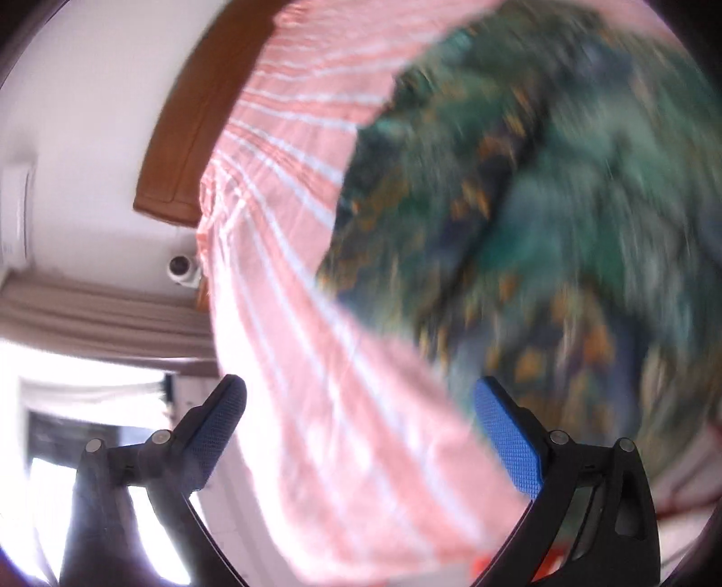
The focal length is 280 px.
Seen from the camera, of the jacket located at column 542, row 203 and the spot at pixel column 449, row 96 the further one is the spot at pixel column 449, row 96.
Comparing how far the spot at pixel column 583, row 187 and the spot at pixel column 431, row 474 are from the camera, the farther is the spot at pixel column 431, row 474.
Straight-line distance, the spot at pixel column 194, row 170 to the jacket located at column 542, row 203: 187.1 cm.
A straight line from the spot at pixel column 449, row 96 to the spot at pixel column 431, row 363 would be 33.9 cm long.
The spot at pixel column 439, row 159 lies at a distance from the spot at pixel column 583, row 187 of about 16.4 cm.
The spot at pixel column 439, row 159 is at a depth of 28.0 cm.
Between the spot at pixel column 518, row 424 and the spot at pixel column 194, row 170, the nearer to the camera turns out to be the spot at pixel column 518, row 424.
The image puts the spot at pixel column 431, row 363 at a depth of 30.4 cm.
